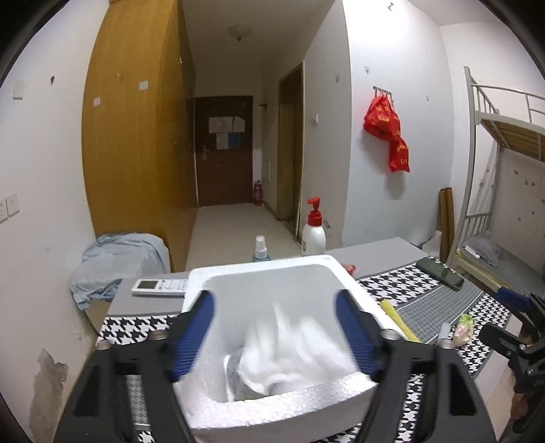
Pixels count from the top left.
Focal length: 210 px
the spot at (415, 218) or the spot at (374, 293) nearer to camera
the spot at (374, 293)

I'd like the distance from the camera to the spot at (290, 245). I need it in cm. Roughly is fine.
236 centimetres

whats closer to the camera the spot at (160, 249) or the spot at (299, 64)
the spot at (160, 249)

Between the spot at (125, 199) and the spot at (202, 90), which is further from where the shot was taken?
the spot at (202, 90)

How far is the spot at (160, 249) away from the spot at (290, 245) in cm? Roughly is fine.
147 centimetres

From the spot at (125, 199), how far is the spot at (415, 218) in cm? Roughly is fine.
248 centimetres

